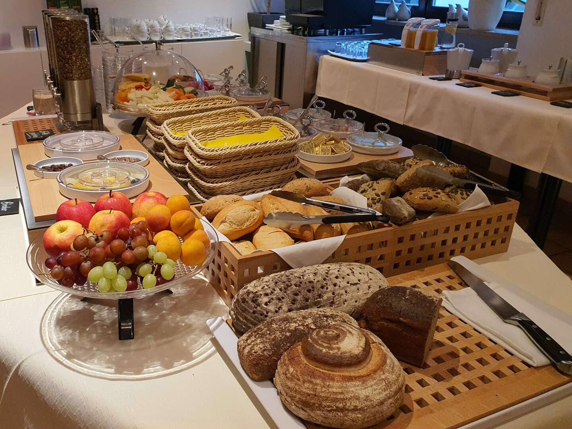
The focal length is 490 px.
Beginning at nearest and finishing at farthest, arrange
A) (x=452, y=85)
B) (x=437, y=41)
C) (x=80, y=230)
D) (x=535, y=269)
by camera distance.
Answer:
(x=80, y=230) < (x=535, y=269) < (x=452, y=85) < (x=437, y=41)

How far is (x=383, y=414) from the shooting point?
0.60 metres

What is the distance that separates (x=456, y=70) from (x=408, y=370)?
275 centimetres

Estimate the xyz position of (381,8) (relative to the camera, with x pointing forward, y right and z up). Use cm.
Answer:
(509, 99, 214)

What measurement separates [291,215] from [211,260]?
0.58 feet

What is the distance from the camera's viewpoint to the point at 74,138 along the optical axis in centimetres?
149

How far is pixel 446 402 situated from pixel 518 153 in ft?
6.94

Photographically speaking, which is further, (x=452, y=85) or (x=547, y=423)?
(x=452, y=85)

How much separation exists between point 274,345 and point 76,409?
29cm

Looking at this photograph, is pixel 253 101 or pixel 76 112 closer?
pixel 76 112

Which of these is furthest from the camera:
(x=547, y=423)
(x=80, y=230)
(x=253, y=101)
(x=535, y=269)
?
(x=253, y=101)

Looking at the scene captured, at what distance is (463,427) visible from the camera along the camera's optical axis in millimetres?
629

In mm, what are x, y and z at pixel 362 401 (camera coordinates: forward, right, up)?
(585, 91, -223)

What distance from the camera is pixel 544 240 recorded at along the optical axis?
247cm

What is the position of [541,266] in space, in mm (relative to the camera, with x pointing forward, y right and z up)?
(1097, 571, -116)

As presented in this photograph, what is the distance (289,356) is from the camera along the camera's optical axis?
2.10 feet

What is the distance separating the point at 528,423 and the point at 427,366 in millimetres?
149

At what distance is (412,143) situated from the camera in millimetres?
4227

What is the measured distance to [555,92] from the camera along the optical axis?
2.53 m

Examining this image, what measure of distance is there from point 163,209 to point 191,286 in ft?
0.61

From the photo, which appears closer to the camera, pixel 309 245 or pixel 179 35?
pixel 309 245

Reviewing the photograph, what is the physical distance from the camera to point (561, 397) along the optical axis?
72 cm

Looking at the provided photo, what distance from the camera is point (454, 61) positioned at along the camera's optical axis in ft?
9.96
